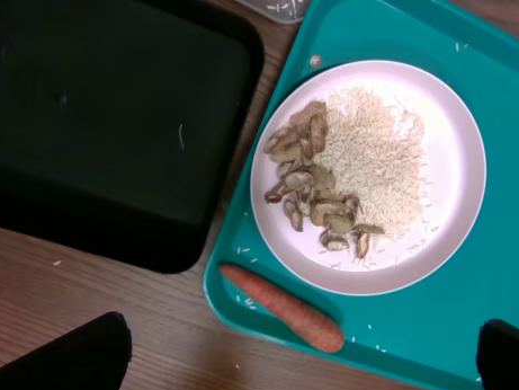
Report fingertip-to-round white plate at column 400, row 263 range.
Answer:
approximately 9.5 inches
How much do I need to move up or down, in my own frame, to center the gripper on the black tray at column 82, row 77?
Answer:
1.5 inches up
Would you need to slide right to line up with the black tray at column 82, row 77?
Answer:
no
If we only count the gripper's forward direction, how far is the black tray at column 82, row 77 from the fingertips?
Answer:
approximately 8.1 inches
How long is a straight line from the fingertips to the orange sausage-like stick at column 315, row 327?
Answer:
approximately 8.9 inches
